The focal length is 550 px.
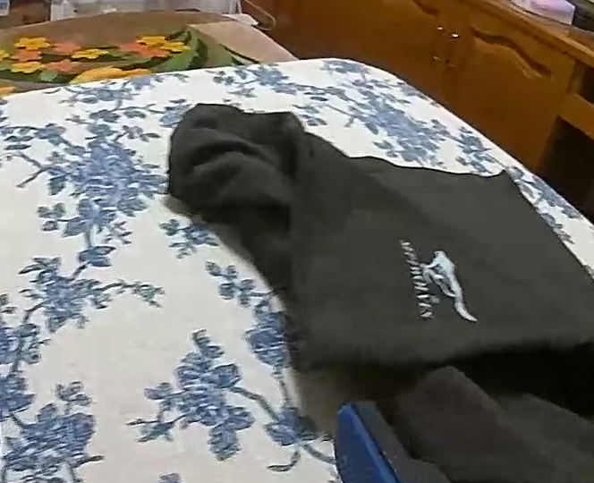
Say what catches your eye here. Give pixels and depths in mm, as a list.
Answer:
- cluttered wooden sideboard (448, 29): 1447 mm

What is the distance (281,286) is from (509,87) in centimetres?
130.1

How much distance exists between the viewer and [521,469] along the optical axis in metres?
0.17

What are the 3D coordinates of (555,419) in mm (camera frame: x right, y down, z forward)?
(106, 66, 196)

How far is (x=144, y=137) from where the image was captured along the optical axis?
1.068 feet

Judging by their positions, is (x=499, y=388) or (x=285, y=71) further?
(x=285, y=71)

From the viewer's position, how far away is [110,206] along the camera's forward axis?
0.26 m

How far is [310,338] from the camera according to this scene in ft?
0.66

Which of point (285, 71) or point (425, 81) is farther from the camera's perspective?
point (425, 81)

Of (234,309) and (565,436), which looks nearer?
(565,436)

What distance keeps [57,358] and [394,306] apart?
0.13 metres

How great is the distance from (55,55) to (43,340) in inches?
42.97

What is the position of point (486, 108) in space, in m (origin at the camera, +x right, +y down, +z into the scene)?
(0.522, -0.353, 1.413)

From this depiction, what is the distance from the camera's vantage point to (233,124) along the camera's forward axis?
292 millimetres

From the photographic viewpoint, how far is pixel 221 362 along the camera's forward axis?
0.683 ft

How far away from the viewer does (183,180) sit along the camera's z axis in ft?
0.90

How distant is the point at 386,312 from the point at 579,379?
0.09 meters

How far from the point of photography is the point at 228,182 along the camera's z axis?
265 millimetres
